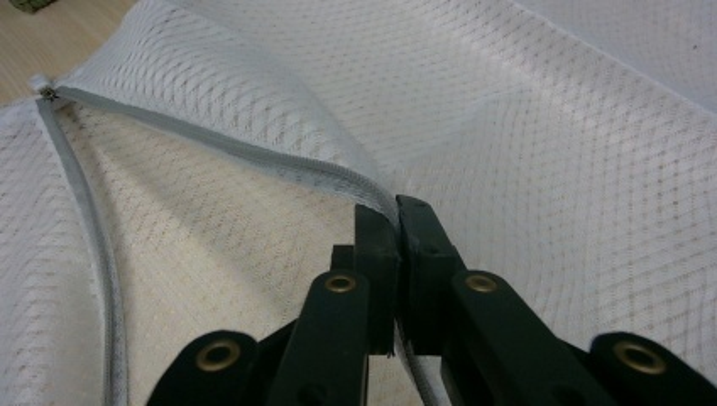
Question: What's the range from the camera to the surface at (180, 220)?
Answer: 0.180 metres

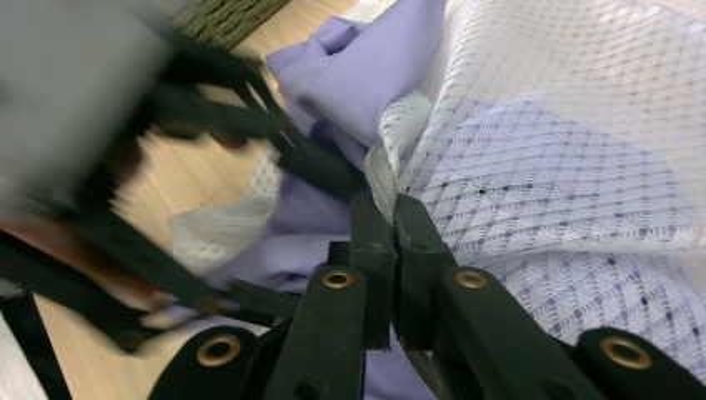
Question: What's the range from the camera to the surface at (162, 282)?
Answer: 0.108 metres

